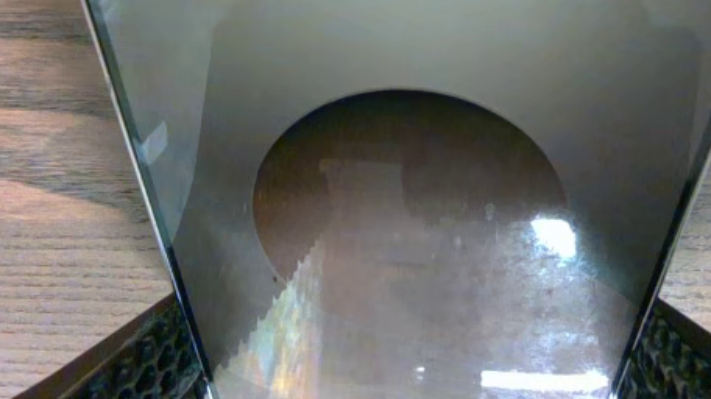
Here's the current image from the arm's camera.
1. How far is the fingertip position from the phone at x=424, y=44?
5.5 centimeters.
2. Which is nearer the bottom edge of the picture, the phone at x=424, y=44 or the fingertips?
The fingertips.
